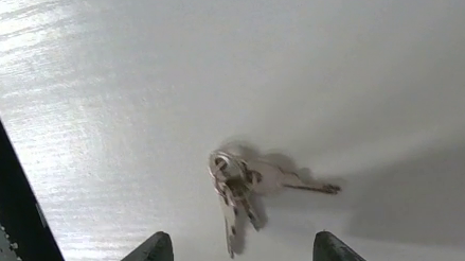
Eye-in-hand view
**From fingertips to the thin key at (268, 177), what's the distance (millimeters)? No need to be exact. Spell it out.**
Twenty-three millimetres.

